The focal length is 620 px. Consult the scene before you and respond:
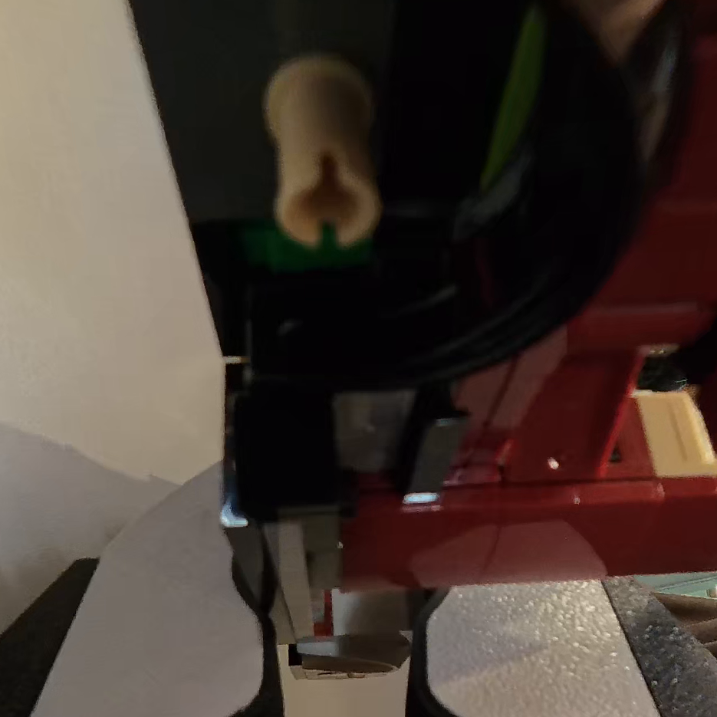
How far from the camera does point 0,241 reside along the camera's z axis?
148 mm

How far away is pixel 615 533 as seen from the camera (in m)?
0.071

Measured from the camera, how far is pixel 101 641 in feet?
0.236

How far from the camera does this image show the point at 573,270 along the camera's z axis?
55 mm

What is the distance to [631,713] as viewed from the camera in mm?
63

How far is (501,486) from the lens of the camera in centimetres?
7.1

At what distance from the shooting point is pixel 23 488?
0.401 ft
